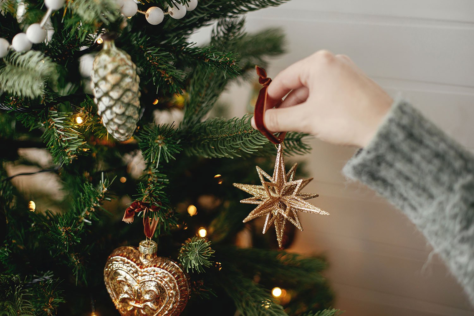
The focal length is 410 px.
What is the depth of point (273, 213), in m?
0.463
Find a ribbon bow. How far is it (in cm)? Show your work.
Location: (146, 220)
Edges: (130, 205), (156, 227)
Span in the image = sqrt((156 - 130)**2 + (227 - 205)**2) = 34 px
Actual span ~ 3.5 cm
Distance = focal length * actual span / span in the image = 410 * 3.5 / 34 = 42.2 cm
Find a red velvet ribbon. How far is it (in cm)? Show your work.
Location: (264, 106)
Edges: (259, 67), (272, 142)
Span in the image = sqrt((272 - 259)**2 + (142 - 67)**2) = 76 px
Actual span ~ 8.0 cm
Distance = focal length * actual span / span in the image = 410 * 8.0 / 76 = 43.2 cm
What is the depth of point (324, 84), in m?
0.382
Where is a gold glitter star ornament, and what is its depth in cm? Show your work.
Location: (279, 197)
Edges: (278, 145), (282, 245)
Span in the image = sqrt((282 - 278)**2 + (245 - 145)**2) = 100 px
Actual span ~ 11.1 cm
Distance = focal length * actual span / span in the image = 410 * 11.1 / 100 = 45.5 cm
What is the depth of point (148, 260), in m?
0.462
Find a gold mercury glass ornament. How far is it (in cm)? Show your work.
Location: (115, 90)
Edges: (108, 35), (123, 140)
Span in the image = sqrt((123 - 108)**2 + (140 - 35)**2) = 106 px
Actual span ~ 9.5 cm
Distance = focal length * actual span / span in the image = 410 * 9.5 / 106 = 36.7 cm
